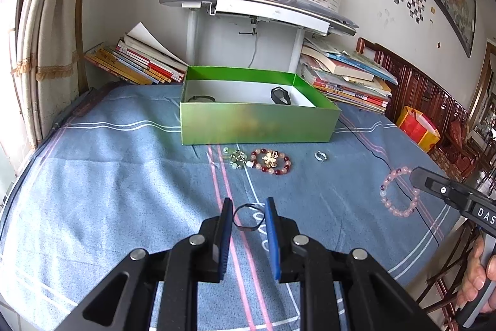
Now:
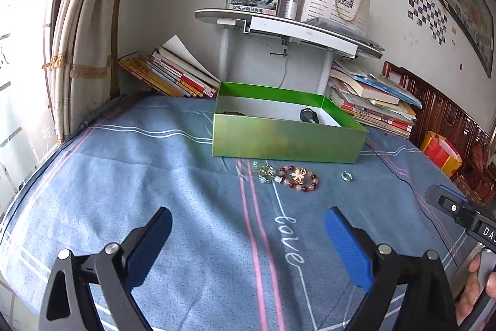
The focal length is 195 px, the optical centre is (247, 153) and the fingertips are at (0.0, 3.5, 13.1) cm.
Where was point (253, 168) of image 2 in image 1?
[224, 154]
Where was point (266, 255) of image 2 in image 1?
[242, 245]
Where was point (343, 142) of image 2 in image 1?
[315, 121]
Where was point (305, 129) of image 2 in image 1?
[275, 111]
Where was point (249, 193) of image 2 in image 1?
[222, 181]
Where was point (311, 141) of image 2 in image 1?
[282, 122]
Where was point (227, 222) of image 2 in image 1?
[201, 214]
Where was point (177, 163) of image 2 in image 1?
[148, 156]
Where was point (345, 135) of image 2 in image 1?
[317, 115]
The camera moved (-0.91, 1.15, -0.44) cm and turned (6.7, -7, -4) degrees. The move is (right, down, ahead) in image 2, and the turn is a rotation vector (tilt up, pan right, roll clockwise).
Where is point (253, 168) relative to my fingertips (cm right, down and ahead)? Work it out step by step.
Match in image 1: (224, 154)
Lens distortion: small
With the camera's turn undone = (224, 154) rotated by (-6.7, 7, 4) degrees = (247, 176)
Shift in y = 176 − 168 = 8 px, too small to triangulate
Estimated depth ≈ 29.5 cm
Right of the camera = (x − centre x) × depth ÷ focal length = (253 − 247) × 29.5 ÷ 195 = 0.9 cm
Down from the camera = (y − centre y) × depth ÷ focal length = (168 − 153) × 29.5 ÷ 195 = 2.3 cm
From the fingertips = (right, down, depth) − fingertips = (0.9, 2.3, 29.5) − (0.0, 3.5, 13.1) = (0.9, -1.2, 16.4) cm
Is that point where the fingertips would close? no
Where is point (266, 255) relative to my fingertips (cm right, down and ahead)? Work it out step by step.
Match in image 1: (242, 245)
Lens distortion: too large to triangulate
Estimated depth ≈ 17.5 cm
Right of the camera ≈ 1.9 cm
Down from the camera ≈ 10.2 cm
From the fingertips = (right, down, depth) − fingertips = (1.9, 10.2, 17.5) − (0.0, 3.5, 13.1) = (1.9, 6.7, 4.4) cm
Is that point where the fingertips would close? no
